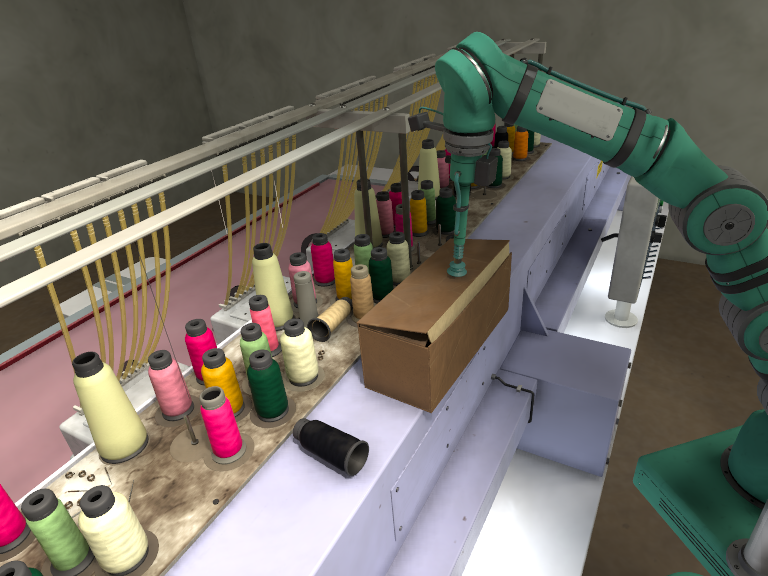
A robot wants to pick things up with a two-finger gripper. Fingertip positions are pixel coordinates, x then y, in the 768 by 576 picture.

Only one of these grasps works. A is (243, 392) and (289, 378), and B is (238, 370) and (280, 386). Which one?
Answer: B

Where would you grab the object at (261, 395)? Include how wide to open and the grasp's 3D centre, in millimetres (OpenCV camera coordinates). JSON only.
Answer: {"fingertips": [[241, 380], [286, 368]], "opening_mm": 67, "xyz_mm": [-175, 127, 772]}

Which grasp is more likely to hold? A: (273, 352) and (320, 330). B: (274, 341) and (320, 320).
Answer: A

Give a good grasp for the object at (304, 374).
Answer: [[275, 348], [316, 332]]

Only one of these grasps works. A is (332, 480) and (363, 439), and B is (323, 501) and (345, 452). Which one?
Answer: A

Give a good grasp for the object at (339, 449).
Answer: [[313, 472], [349, 432]]

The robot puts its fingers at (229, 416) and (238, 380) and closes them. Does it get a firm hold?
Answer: No

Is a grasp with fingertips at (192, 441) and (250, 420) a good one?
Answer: No

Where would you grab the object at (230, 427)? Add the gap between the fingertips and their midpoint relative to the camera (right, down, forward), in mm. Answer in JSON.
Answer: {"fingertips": [[194, 428], [236, 396]], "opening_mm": 71, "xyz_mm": [-227, 168, 712]}

